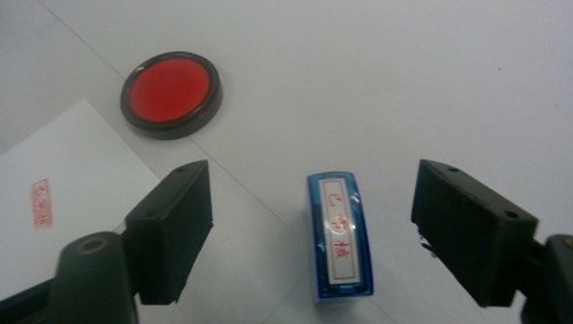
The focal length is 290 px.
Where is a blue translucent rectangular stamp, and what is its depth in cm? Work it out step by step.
Location: (341, 261)
Edges: (331, 173), (345, 298)
Span in pixels = √((345 − 331)² + (298 − 173)²) = 126 px
True span ≈ 4.5 cm
Distance = focal length × true span ÷ span in pixels = 290 × 4.5 ÷ 126 = 10.4 cm
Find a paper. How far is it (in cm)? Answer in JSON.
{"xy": [76, 178], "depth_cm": 18.9}
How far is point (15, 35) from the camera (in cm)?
25.5
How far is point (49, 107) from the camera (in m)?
0.218
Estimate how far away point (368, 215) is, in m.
0.164
